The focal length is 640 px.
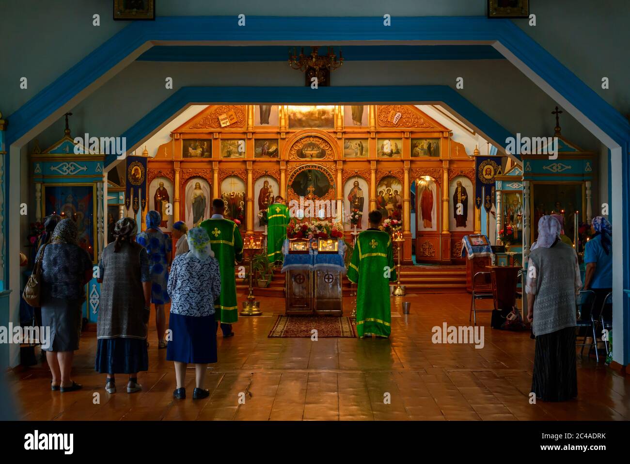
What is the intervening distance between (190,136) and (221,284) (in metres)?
11.3

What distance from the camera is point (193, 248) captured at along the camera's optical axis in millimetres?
5293

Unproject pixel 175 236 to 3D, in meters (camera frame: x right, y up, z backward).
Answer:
(-1.80, -0.06, -8.21)

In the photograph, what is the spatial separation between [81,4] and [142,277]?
10.5ft

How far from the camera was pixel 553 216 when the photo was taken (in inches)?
207

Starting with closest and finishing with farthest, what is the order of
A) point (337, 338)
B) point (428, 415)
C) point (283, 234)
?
point (428, 415) → point (337, 338) → point (283, 234)

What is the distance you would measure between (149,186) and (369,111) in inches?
275

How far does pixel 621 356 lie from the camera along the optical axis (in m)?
6.60

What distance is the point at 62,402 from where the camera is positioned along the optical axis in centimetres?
537

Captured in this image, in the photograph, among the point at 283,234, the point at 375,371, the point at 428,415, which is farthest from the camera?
the point at 283,234

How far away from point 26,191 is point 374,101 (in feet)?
17.4

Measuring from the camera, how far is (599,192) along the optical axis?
8977mm

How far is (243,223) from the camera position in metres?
19.1

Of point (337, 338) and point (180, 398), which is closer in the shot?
point (180, 398)

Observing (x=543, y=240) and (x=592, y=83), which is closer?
(x=543, y=240)

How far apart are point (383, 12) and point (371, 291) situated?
3.69 metres

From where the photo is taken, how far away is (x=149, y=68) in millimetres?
9773

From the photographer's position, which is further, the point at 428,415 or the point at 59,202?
the point at 59,202

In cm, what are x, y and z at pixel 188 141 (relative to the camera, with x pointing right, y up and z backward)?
(-380, 273, -1916)

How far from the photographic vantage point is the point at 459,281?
15.7m

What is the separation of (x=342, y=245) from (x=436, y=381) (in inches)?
189

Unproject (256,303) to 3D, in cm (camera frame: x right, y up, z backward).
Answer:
(-105, -129, -1145)

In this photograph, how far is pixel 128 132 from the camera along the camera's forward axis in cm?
961
